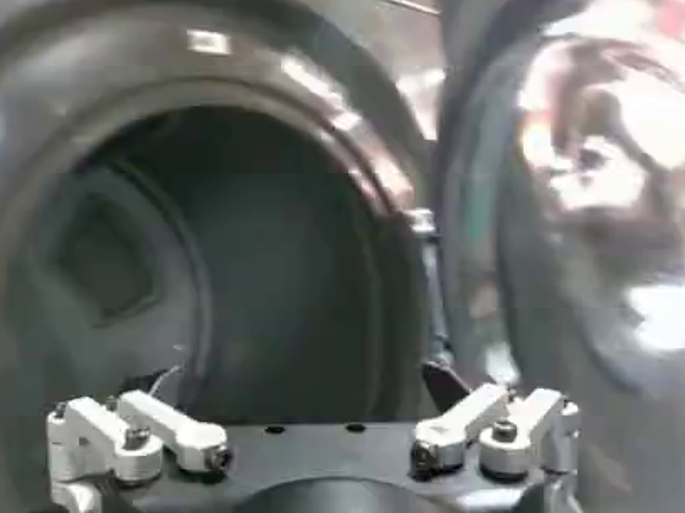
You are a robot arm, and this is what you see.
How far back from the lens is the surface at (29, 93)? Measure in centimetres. 32.0 cm
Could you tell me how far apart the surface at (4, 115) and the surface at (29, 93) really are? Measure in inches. 0.8 in
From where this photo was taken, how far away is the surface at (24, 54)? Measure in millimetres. 318 mm
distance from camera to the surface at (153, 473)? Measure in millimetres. 124 mm
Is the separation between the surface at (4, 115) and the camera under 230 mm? No
